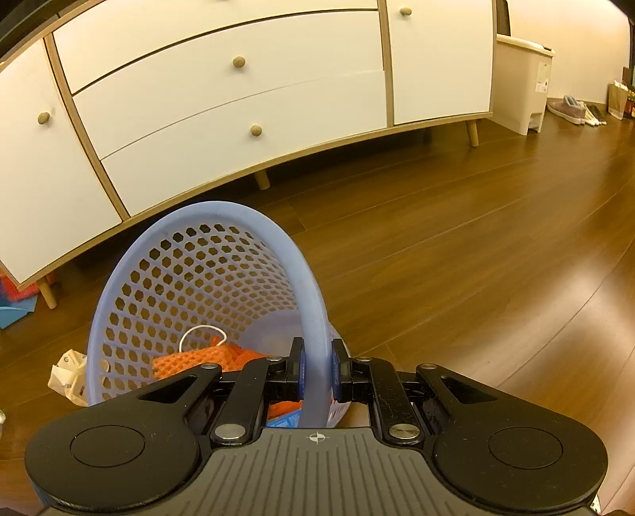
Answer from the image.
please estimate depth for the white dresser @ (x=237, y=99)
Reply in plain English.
It's 0.443 meters away.
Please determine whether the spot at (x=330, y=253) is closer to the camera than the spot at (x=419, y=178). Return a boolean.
true
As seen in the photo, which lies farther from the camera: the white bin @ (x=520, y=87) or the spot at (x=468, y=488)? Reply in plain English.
The white bin @ (x=520, y=87) is deeper.
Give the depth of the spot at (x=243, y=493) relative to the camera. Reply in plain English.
Its depth is about 0.039 meters.
